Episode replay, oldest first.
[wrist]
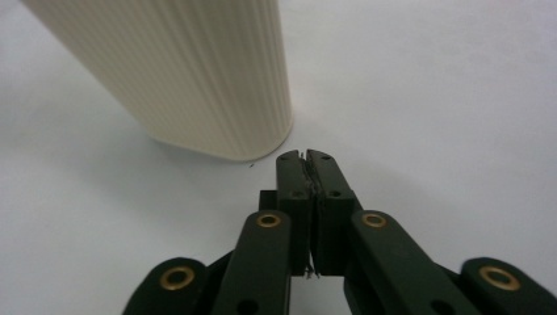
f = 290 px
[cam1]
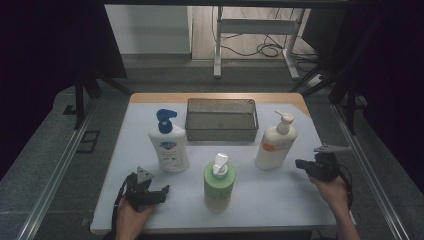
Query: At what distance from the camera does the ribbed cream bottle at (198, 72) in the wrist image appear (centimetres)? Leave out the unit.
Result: 10.7
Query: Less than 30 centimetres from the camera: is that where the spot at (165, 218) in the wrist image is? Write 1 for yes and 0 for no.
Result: 1
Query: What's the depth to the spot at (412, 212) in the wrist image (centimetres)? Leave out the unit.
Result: 13.6
